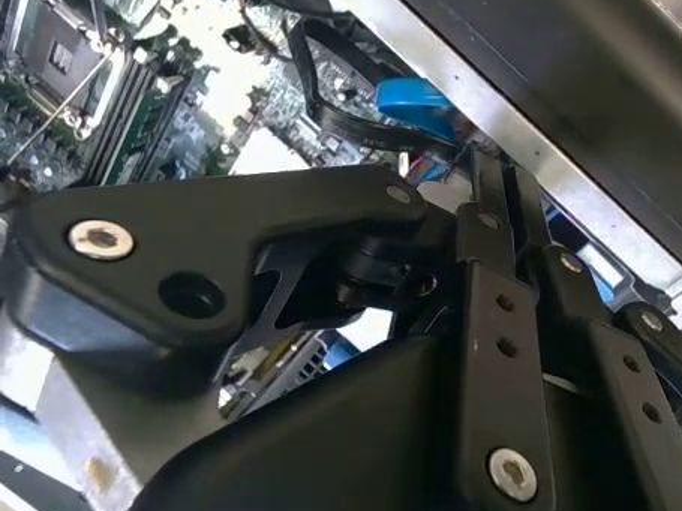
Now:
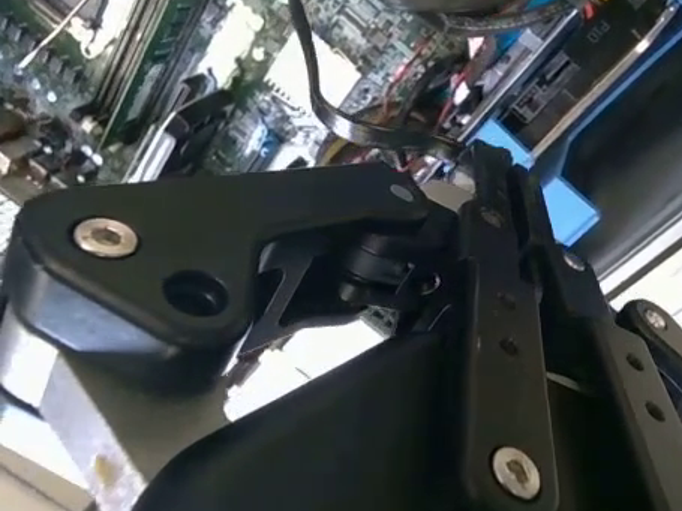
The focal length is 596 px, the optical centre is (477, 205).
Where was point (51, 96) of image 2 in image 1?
[48, 171]
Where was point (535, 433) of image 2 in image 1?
on the gripper
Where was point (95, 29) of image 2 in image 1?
[83, 116]
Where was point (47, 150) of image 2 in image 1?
hidden
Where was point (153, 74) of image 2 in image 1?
[132, 162]
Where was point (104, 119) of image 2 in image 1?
hidden
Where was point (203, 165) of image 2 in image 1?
hidden
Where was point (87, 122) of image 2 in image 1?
hidden
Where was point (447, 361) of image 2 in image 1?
on the gripper
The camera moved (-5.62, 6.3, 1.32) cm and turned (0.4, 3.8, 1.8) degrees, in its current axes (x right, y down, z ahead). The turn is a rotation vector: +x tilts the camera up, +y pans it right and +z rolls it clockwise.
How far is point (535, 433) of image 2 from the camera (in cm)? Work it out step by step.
In image 1: it moves with the camera, so can't triangulate
Depth ≈ 7.1 cm
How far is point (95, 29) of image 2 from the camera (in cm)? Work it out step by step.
In image 1: (83, 116)
Lens distortion: small
Without the rotation = (83, 116) rotated by (-0.4, -3.8, -1.8) degrees = (21, 130)
Disparity in y = 130 − 29 = 101 px
Pixels from centre = 130 − 205 = -75 px
Depth = (focal length × move down − pixels from centre × move ahead) ÷ disparity = (596 × 6.3 − (-75) × 1.32) ÷ 101 = (3754.8 − (-99)) ÷ 101 = 3853.8 ÷ 101 = 38.2 cm
